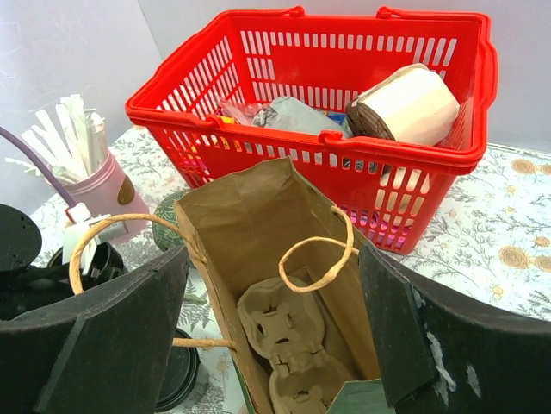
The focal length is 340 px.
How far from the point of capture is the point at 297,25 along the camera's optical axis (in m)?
0.58

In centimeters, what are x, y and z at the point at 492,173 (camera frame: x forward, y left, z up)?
(60.4, -39.1, 6.7)

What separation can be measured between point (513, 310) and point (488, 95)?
289 mm

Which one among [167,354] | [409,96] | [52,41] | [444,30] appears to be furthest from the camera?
[52,41]

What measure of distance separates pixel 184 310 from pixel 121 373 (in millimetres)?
458

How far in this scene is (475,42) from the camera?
0.46 m

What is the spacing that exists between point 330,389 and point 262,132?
30.9 cm

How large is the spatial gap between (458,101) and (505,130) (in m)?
0.23

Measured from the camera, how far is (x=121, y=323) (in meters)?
0.09

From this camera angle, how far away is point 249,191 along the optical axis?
321mm

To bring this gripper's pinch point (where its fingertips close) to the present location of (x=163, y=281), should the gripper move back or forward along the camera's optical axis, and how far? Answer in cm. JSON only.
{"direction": "back", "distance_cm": 3.1}

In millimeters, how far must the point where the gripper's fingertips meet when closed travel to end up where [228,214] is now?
187

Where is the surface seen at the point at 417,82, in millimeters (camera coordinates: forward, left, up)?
(450, -191, 172)

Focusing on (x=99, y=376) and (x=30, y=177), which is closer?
(x=99, y=376)

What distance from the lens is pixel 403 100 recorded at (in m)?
0.45

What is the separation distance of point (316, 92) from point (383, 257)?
58.9cm

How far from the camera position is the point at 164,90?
1.670ft

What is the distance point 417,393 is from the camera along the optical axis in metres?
0.09

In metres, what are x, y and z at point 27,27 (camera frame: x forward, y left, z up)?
(0.647, 0.479, 0.354)

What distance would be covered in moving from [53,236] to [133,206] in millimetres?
198

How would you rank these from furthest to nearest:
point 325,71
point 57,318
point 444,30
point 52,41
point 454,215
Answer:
point 52,41 > point 325,71 > point 454,215 > point 444,30 > point 57,318

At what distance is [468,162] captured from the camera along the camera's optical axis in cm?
31.5

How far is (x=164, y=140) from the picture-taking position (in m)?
0.49

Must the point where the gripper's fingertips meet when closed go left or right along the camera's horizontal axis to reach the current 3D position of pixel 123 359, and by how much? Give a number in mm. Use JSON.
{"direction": "left", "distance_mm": 39}

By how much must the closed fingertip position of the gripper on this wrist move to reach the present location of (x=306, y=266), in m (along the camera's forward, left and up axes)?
(0.317, -0.044, -0.057)
